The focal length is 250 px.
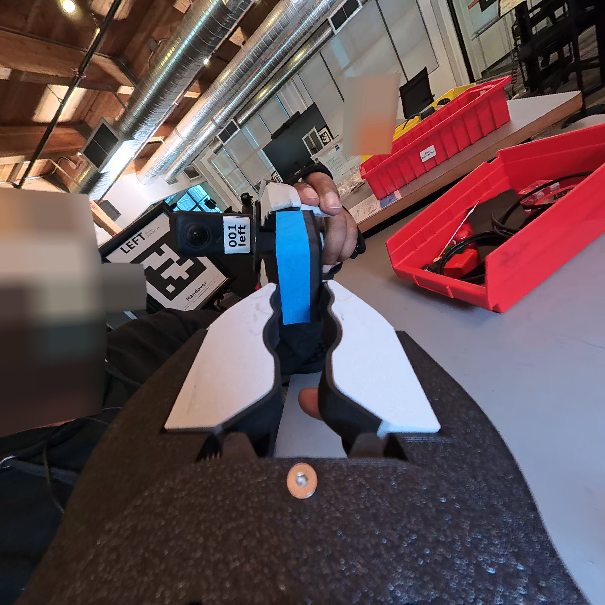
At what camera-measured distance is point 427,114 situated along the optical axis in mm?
941

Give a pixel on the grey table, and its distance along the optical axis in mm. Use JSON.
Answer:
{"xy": [491, 360], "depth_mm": 306}

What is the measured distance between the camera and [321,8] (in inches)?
168.13

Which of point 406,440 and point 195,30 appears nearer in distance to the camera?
point 406,440

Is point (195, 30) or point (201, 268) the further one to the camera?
point (195, 30)

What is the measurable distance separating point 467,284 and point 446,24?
7.26 metres

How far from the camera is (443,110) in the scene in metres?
0.89

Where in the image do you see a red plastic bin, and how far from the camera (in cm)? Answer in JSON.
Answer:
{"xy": [510, 249], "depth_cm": 29.5}

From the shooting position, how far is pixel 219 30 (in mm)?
2808

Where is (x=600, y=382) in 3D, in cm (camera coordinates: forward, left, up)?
(23.4, -27.4, -7.3)

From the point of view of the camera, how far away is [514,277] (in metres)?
0.32

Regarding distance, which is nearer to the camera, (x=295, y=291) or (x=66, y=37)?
(x=295, y=291)

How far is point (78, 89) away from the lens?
317.4 centimetres

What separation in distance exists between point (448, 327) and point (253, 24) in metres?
6.04

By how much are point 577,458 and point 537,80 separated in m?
4.07

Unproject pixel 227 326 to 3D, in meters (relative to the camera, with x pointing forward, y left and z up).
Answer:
(0.096, 0.028, -0.009)

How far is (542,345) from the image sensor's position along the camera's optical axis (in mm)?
285

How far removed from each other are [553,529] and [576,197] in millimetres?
335

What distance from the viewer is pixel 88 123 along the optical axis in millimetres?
3843
